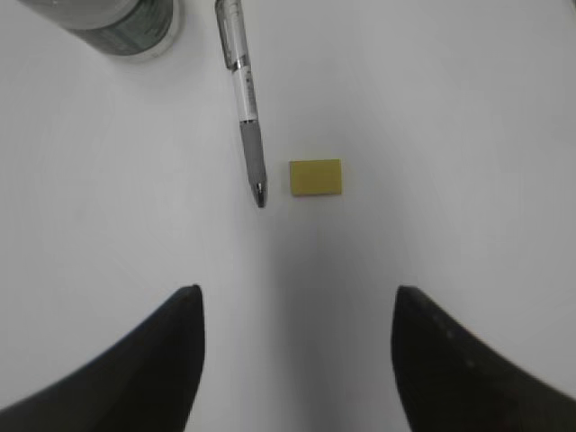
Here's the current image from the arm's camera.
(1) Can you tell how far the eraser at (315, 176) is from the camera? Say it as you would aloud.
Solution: twenty-seven centimetres
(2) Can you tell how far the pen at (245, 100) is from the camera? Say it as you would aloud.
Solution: twenty-seven centimetres
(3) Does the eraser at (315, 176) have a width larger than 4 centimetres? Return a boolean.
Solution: false
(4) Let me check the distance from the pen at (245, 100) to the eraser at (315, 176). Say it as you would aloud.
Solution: six centimetres
